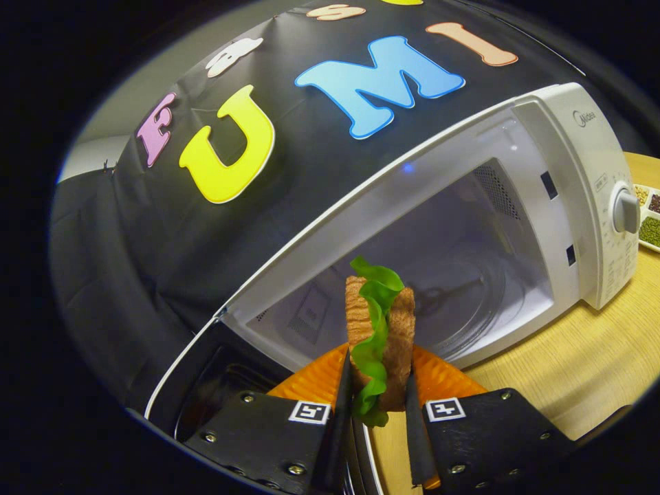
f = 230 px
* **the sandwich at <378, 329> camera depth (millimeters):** 102
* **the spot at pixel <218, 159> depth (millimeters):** 476
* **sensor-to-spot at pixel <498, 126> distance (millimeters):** 83
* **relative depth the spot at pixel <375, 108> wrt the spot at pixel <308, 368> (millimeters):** 268
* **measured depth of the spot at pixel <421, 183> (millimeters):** 111
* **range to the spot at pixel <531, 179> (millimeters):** 90
